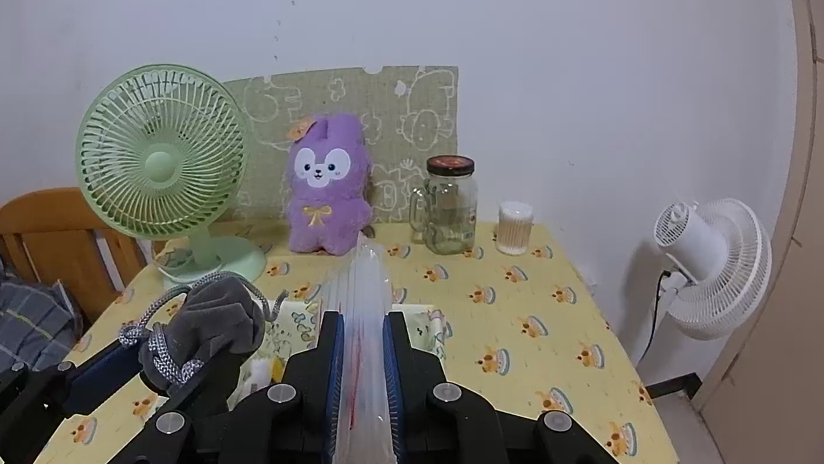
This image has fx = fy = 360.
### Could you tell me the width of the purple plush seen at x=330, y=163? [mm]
118 mm

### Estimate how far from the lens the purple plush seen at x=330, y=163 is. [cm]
Estimated at 54.3 cm.

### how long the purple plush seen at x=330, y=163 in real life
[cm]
It's about 22.5 cm long.

